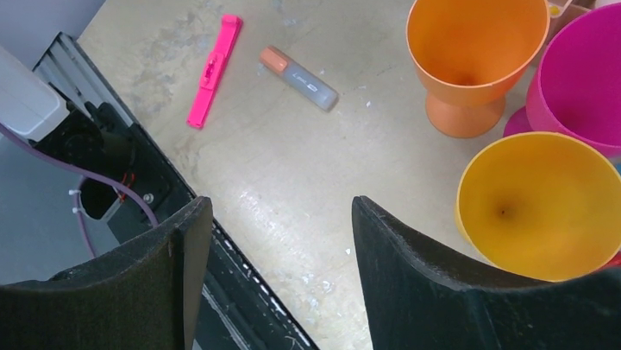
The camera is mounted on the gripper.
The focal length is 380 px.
Q: If you covered the half of the photo that doesn't show the magenta cup at (584, 104), which half would stay visible, left or right?
[a] right
[b] left
A: [a] right
Q: In a left-right flipped copy of this image, is the magenta cup at (584, 104) to the right or left of the gripper?
[a] left
[b] right
A: [a] left
